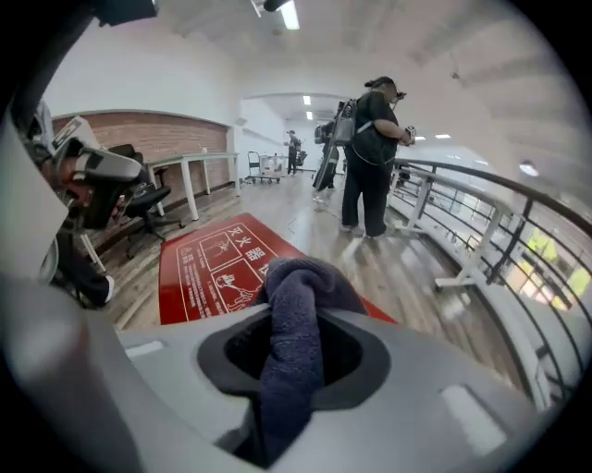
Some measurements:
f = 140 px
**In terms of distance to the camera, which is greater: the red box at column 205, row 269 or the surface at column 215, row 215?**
The surface at column 215, row 215

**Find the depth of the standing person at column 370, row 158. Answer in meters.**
0.902 metres

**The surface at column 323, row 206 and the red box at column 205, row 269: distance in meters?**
2.155 metres

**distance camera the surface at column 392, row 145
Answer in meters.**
0.809 metres

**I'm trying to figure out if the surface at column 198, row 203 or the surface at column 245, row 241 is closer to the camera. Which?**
The surface at column 245, row 241

